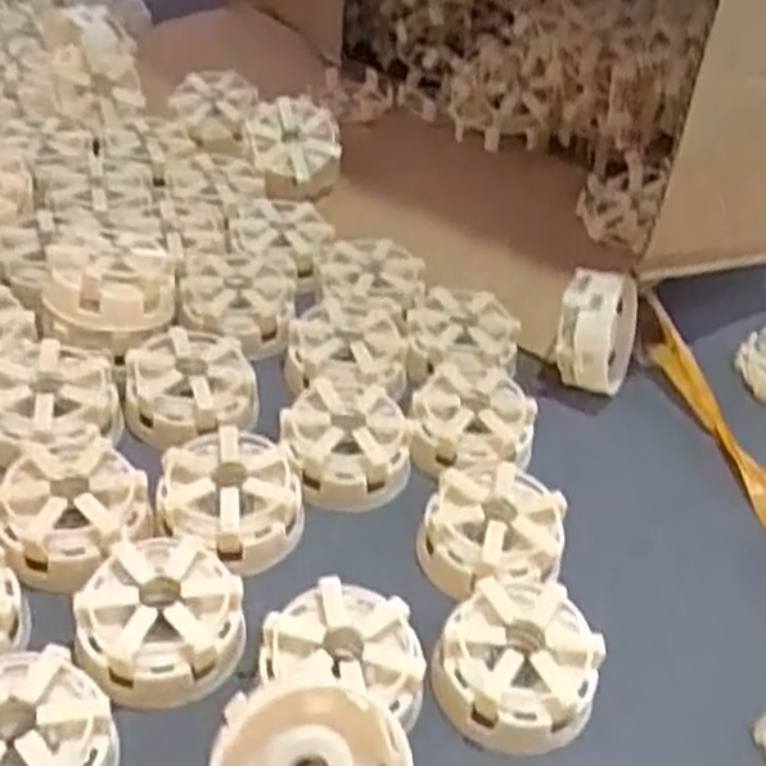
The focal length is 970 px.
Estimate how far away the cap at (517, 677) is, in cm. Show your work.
Opposite edges: (517, 578), (517, 755)
Physical size ≈ 7.3 cm
Size in the image = 755 - 578 = 177 px
Distance = focal length · physical size / size in the image = 970 · 7.3 / 177 = 40.0 cm
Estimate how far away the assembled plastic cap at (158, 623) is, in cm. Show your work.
Opposite edges: (74, 624), (246, 624)
Physical size ≈ 7.0 cm
Size in the image = 246 - 74 = 172 px
Distance = focal length · physical size / size in the image = 970 · 7.0 / 172 = 39.5 cm
